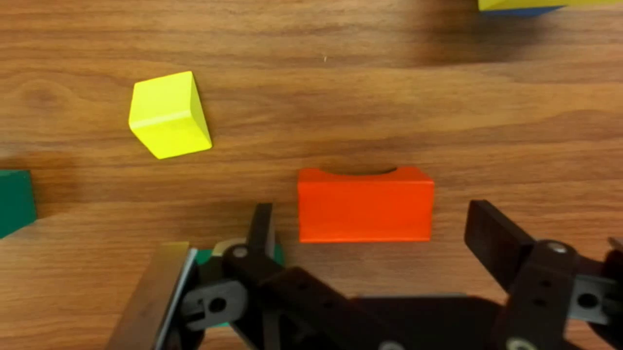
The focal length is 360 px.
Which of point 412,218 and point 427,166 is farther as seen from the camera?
point 427,166

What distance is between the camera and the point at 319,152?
0.603 feet

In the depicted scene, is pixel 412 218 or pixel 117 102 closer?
pixel 412 218

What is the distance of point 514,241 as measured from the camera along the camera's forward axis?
0.413 feet

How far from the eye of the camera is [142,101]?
16.7 cm

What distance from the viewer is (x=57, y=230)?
0.645ft

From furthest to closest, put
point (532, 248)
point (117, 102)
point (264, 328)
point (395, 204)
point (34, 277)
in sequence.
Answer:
1. point (34, 277)
2. point (117, 102)
3. point (395, 204)
4. point (532, 248)
5. point (264, 328)

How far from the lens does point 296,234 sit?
19.4cm

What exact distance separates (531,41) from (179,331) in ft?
0.623

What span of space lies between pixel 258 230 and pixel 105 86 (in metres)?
0.116

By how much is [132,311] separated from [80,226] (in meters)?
0.137

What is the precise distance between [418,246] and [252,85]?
0.122 m

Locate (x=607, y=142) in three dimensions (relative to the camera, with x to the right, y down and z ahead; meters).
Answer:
(0.148, -0.017, 0.180)

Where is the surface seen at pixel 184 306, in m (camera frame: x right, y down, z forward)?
(-0.036, 0.037, 0.101)

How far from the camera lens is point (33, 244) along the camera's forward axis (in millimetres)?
199

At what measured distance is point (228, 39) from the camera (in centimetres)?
17.2

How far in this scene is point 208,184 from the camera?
0.620ft

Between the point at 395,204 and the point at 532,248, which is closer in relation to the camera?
the point at 532,248

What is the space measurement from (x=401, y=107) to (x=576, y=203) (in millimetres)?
107

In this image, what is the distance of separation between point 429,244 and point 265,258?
11.4cm

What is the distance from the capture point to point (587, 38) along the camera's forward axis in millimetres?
169

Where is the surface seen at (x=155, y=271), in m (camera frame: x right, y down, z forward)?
(-0.045, 0.027, 0.102)

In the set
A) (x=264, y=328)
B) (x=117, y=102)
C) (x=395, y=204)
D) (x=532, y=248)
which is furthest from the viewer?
(x=117, y=102)
